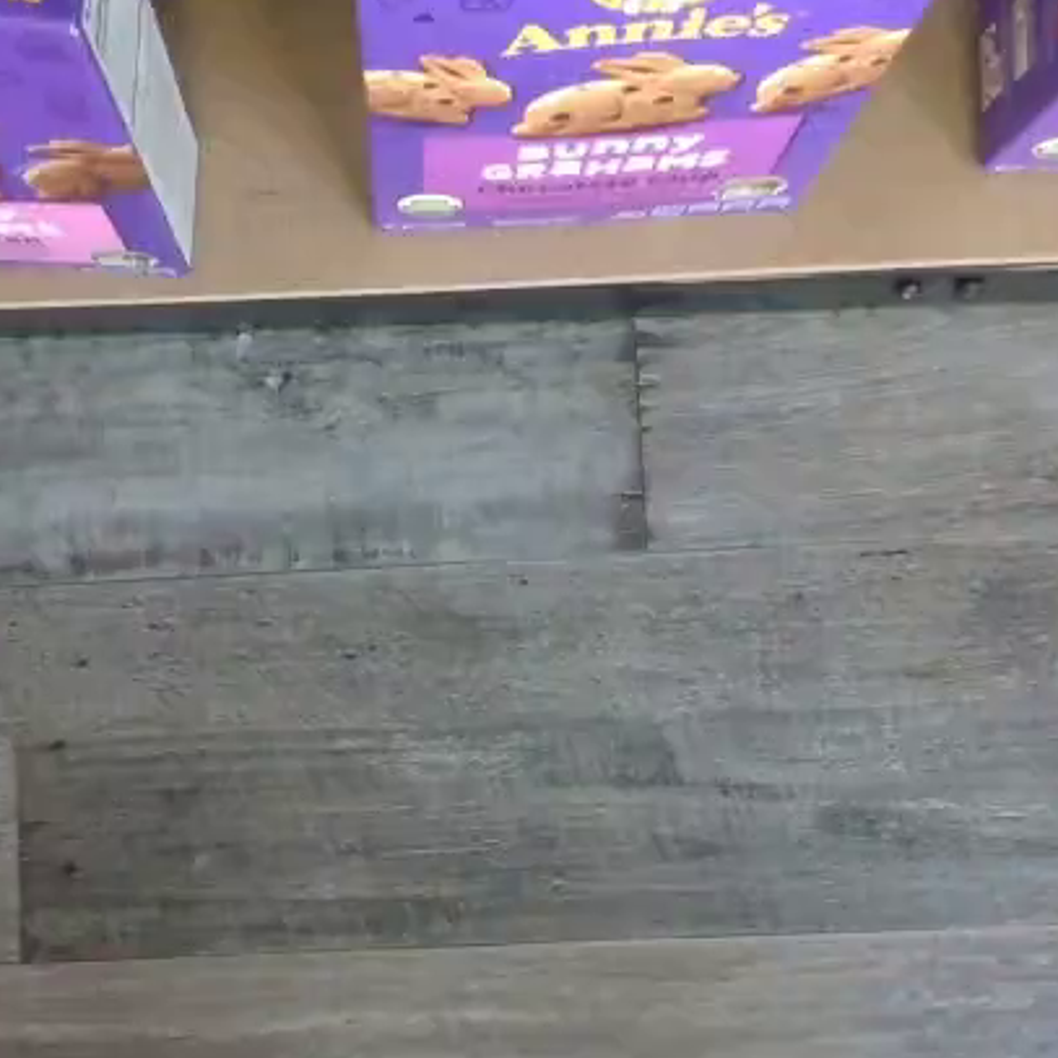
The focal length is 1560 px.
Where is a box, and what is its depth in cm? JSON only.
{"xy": [526, 105], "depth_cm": 42.3}
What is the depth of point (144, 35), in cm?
41.2
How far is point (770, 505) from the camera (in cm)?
58.2
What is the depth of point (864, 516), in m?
0.580
